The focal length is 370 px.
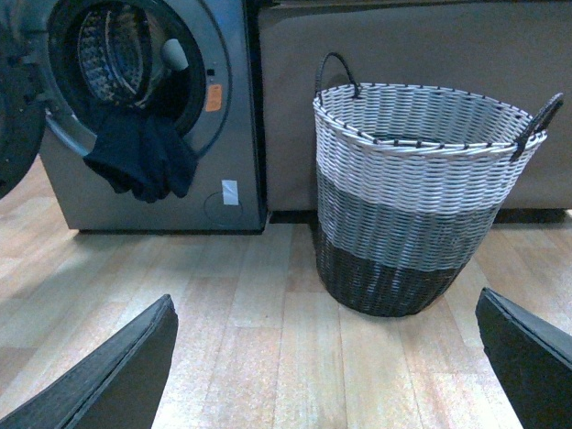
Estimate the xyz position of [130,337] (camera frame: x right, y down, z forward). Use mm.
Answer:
(-35, 28, 81)

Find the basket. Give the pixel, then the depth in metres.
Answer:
(412, 197), 0.638 metres

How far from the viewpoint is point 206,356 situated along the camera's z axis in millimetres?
747

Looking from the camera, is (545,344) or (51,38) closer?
(545,344)

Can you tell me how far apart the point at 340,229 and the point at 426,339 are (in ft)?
1.02

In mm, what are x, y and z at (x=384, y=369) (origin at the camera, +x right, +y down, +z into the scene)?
(194, 306, 711)

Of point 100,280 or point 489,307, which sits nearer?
point 489,307

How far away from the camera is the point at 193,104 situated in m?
0.86

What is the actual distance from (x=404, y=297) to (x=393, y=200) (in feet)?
0.74

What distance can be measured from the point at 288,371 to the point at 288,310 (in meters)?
0.17

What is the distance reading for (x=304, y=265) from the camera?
976 millimetres

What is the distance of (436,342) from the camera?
2.518 feet

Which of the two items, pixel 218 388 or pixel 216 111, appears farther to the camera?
pixel 216 111

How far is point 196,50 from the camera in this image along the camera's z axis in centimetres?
81.4

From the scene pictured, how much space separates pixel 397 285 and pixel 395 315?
0.09 metres

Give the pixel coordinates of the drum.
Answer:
(115, 54)

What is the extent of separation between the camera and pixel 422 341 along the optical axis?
2.532 ft

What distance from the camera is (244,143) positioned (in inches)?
34.90

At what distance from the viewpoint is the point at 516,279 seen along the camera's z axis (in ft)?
2.91
